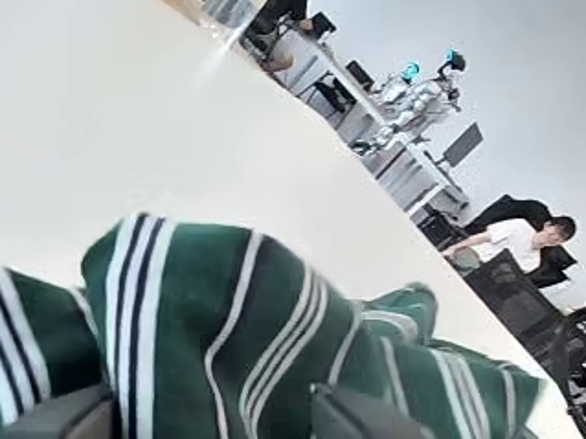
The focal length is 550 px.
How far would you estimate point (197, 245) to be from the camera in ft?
0.365

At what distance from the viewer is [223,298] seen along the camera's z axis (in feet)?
0.362

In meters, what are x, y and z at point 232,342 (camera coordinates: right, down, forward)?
(-0.012, 0.025, 0.110)

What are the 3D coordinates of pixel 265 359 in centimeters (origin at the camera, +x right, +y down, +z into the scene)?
(-0.5, 2.9, 11.6)

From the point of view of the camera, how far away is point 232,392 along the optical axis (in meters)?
0.107

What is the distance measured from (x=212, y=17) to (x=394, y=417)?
700mm

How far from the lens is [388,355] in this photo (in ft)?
0.578

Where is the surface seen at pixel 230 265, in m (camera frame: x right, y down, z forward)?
(-0.013, 0.009, 0.113)

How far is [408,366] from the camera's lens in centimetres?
18.7

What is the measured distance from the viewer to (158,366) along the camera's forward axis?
96 mm

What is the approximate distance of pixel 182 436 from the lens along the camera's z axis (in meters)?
0.091

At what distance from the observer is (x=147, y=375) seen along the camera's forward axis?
0.308 feet

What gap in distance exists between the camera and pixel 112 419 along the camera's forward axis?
0.291 ft
